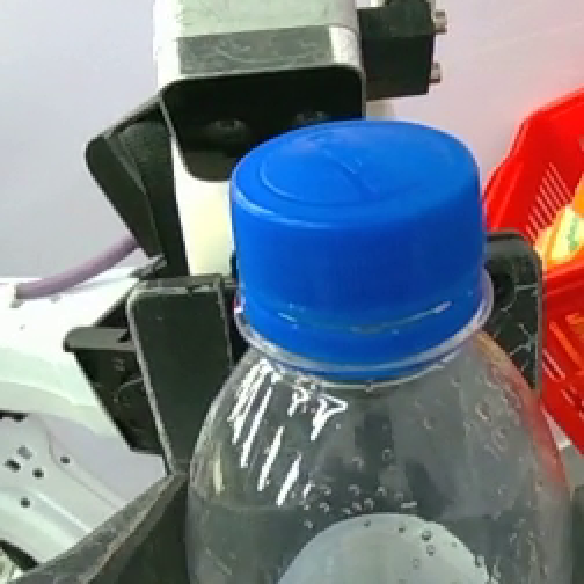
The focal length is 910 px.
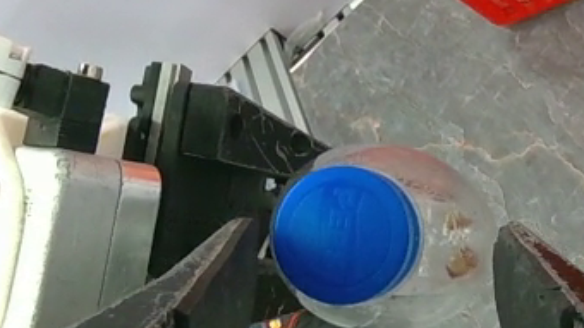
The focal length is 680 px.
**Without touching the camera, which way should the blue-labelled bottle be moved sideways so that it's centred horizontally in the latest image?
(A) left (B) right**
(A) left

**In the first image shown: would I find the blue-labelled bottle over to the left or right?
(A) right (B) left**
(A) right

